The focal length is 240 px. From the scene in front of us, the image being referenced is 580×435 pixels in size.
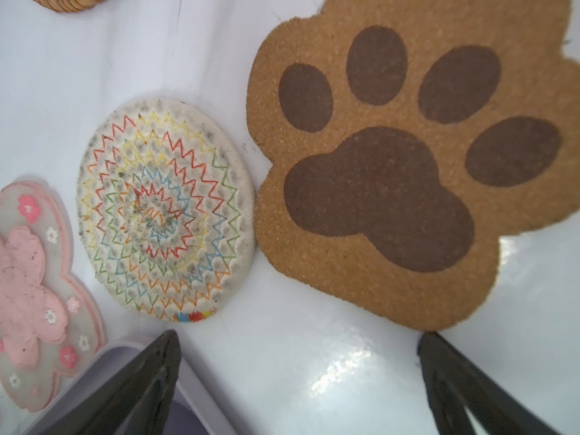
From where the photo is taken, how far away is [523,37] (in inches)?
2.72

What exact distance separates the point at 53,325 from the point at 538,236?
0.261m

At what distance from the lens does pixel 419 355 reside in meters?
0.098

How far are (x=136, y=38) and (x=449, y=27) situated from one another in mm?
133

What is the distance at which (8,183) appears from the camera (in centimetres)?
16.0

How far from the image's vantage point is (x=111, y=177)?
0.430ft

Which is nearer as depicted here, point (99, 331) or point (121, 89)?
point (121, 89)

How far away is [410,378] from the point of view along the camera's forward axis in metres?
0.100

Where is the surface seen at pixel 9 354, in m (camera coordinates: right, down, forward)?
(-0.204, 0.094, 0.188)

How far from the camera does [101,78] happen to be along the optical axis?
12.4 centimetres

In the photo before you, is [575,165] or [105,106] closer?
[575,165]

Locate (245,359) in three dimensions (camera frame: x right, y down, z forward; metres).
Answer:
(-0.022, 0.065, 0.124)

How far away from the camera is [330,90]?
0.089 m

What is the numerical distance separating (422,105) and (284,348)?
0.110m

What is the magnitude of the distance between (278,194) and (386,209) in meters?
0.043

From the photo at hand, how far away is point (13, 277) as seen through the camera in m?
0.173

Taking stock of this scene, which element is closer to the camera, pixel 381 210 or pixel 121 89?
pixel 381 210
